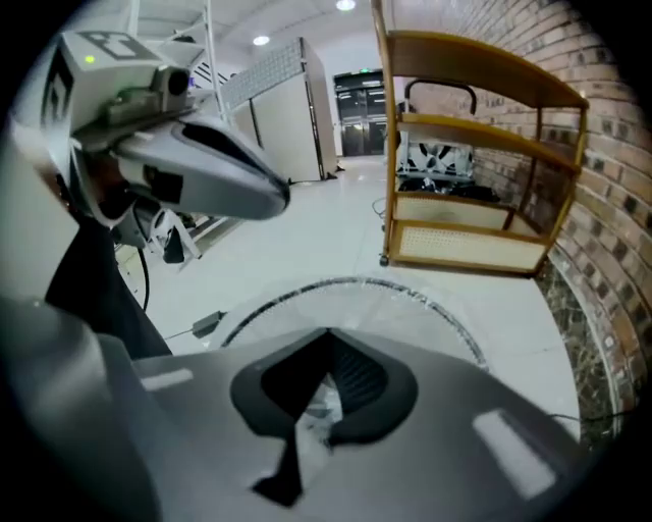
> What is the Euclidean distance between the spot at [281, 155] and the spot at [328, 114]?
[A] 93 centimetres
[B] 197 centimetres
[A] 93 centimetres
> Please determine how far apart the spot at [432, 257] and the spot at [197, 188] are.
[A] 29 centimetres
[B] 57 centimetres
[B] 57 centimetres
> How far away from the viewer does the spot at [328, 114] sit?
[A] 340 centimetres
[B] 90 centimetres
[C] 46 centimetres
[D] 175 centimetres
[D] 175 centimetres
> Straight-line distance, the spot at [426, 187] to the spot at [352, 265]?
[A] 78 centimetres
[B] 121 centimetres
[A] 78 centimetres
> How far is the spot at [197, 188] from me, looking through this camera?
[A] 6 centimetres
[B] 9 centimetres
[A] 6 centimetres
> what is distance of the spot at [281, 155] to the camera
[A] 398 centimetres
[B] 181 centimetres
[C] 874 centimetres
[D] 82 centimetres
[B] 181 centimetres
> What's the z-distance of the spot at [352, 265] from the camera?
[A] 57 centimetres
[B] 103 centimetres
[A] 57 centimetres
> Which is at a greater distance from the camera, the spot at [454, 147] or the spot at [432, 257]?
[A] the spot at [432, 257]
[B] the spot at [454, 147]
[B] the spot at [454, 147]
